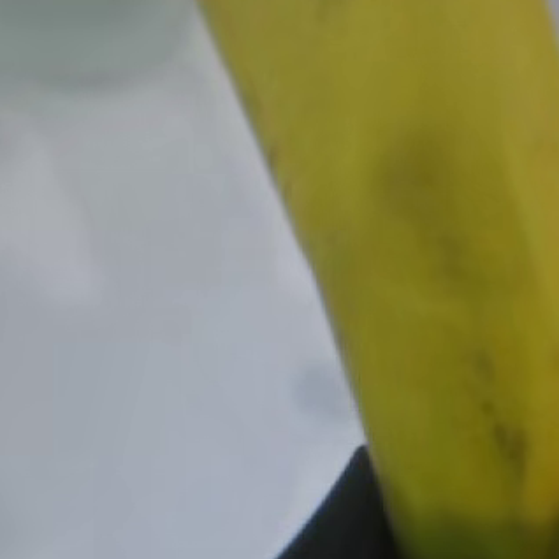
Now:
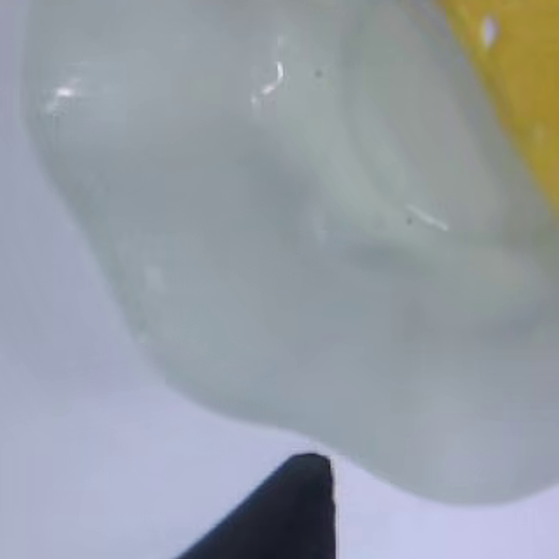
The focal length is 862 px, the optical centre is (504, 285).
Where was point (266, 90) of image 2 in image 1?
out of view
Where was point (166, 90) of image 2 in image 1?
out of view
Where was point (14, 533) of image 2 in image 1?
out of view
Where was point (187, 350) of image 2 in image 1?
out of view
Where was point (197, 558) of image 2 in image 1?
on the gripper
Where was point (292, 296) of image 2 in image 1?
out of view
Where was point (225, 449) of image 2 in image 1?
out of view
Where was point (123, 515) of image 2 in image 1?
out of view
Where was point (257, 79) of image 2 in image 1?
out of view
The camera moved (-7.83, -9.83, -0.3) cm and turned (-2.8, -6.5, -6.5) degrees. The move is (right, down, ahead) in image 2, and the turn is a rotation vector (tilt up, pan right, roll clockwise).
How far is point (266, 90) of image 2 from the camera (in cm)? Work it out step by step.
In image 1: out of view, so can't triangulate
Depth ≈ 24.4 cm
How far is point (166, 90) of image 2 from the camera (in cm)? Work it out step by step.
In image 1: out of view, so can't triangulate
Depth ≈ 25.2 cm
